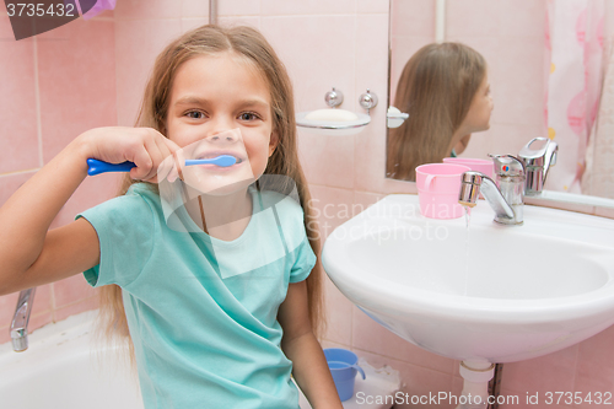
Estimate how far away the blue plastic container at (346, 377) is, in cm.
114.6
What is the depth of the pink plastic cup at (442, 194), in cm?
100.1
